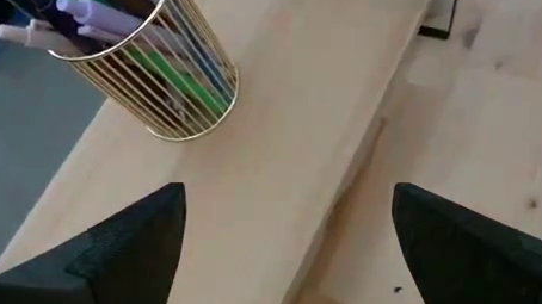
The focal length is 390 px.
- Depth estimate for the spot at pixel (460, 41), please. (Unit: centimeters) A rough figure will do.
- roughly 40 centimeters
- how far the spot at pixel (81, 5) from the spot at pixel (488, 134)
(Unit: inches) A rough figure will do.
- roughly 14 inches
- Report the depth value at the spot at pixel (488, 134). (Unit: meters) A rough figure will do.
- roughly 0.36 meters
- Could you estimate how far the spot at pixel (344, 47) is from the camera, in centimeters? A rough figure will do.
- roughly 26 centimeters
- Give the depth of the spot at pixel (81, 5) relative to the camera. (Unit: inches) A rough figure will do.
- roughly 6 inches
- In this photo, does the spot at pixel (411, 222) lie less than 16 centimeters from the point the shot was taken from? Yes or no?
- yes
